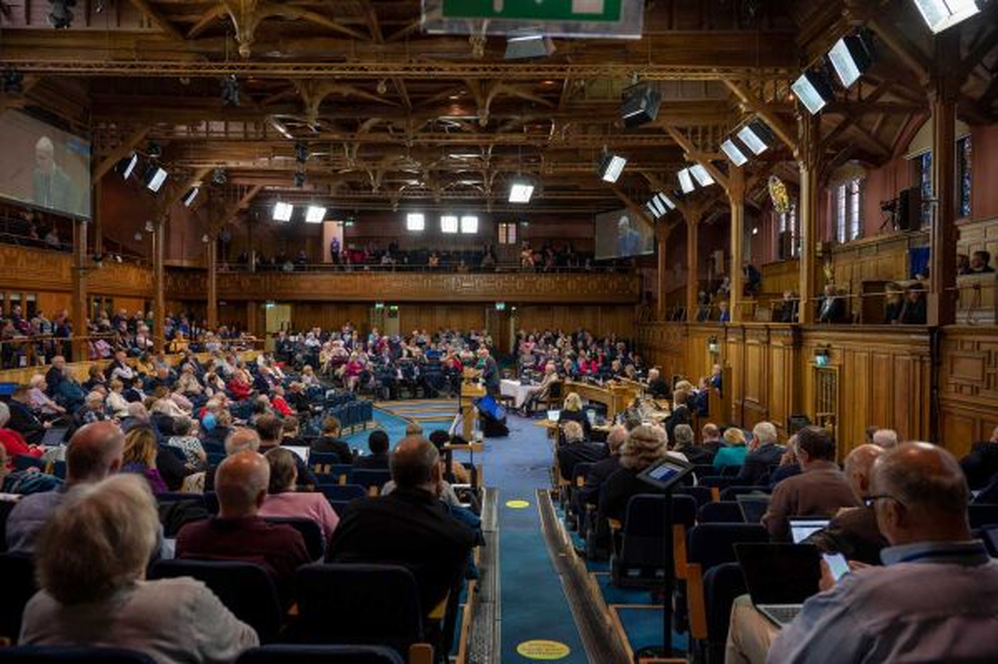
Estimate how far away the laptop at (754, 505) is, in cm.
502.3
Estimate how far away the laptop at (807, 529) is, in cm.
337.1
